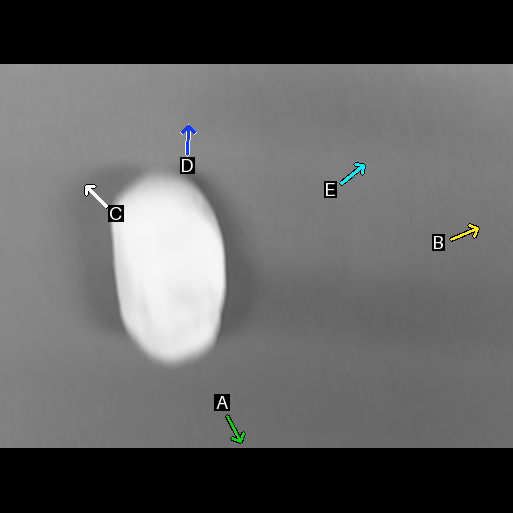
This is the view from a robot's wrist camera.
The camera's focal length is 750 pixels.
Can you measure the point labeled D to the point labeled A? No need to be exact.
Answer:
0.18 metres
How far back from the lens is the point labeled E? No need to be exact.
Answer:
0.39 metres
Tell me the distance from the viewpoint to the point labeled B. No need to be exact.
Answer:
0.41 metres
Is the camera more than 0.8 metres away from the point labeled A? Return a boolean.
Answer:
false
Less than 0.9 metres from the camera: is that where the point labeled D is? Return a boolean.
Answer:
true
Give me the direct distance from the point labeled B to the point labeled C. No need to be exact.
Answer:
0.20 metres
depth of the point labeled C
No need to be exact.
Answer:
0.38 metres
